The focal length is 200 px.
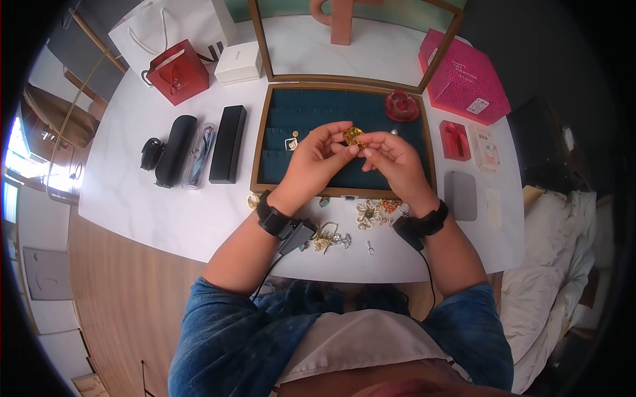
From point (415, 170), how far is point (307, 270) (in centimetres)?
25.0

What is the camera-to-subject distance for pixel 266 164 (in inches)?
14.54

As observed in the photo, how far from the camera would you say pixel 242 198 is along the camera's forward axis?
37.9cm

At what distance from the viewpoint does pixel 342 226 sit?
1.204 ft

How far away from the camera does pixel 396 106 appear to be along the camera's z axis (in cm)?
37.3

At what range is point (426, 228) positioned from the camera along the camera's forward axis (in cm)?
30.5

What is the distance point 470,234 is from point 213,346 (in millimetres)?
530

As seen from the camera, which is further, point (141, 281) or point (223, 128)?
point (141, 281)

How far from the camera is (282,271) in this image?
349mm

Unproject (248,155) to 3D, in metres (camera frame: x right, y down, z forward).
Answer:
(-0.141, -0.088, 0.396)

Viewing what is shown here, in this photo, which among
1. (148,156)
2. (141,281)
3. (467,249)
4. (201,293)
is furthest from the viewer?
(141,281)

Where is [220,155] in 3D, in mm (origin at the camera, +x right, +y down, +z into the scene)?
(-191, -84, 363)

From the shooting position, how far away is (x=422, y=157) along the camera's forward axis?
0.372 meters

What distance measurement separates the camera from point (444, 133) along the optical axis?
38.0cm

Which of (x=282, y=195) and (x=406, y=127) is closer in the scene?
(x=282, y=195)

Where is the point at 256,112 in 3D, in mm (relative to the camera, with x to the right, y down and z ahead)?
(-137, -194, 415)

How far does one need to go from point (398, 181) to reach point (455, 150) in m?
0.209

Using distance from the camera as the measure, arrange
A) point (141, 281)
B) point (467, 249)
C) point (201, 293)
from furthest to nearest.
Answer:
1. point (141, 281)
2. point (467, 249)
3. point (201, 293)

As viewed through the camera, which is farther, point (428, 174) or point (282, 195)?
point (428, 174)

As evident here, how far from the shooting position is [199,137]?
0.386m

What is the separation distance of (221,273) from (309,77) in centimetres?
42.4

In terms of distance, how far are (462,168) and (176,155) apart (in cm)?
65.3

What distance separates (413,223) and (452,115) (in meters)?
0.351
